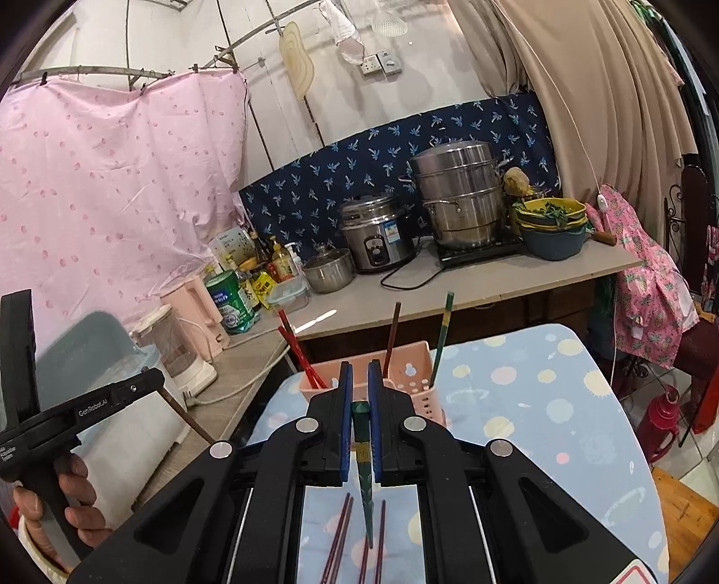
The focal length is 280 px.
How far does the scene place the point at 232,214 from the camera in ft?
3.821

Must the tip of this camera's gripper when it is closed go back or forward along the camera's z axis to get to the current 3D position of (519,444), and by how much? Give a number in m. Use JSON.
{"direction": "forward", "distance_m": 0.180}

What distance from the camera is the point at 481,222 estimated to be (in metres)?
0.759

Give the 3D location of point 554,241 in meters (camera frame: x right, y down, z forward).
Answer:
(0.533, -0.167, 0.623)

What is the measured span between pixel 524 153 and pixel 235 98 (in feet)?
4.387

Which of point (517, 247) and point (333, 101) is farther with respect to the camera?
point (333, 101)

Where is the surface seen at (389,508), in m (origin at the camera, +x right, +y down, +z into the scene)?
(0.038, 0.279, 0.298)

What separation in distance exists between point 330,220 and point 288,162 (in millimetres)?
378

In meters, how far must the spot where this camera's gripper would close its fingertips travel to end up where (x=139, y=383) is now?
0.184

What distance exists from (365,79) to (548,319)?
1240 mm

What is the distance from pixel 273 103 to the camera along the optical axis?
1071 millimetres

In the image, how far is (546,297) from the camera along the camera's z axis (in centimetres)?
72.6

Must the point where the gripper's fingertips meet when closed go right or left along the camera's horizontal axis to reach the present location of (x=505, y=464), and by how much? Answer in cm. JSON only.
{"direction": "right", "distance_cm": 3.5}

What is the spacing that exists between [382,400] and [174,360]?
82.8cm

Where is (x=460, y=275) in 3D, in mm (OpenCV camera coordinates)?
(291, -77, 783)

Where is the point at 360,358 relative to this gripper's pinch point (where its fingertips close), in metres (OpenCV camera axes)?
(-0.003, 0.044, 0.265)

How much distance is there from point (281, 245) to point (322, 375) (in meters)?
1.085

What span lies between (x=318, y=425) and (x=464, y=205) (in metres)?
0.794

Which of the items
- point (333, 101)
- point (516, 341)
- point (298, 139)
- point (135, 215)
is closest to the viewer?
point (516, 341)

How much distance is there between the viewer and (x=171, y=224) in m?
0.814

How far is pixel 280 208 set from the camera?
1.240 meters

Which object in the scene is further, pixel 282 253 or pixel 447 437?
pixel 282 253

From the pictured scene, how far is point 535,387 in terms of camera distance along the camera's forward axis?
0.384m

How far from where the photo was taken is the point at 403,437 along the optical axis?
7.2 centimetres

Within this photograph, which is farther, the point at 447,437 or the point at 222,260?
the point at 222,260

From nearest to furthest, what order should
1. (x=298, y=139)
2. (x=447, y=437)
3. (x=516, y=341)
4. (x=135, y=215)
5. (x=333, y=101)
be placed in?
(x=447, y=437) < (x=516, y=341) < (x=135, y=215) < (x=333, y=101) < (x=298, y=139)

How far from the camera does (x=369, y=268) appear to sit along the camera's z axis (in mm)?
993
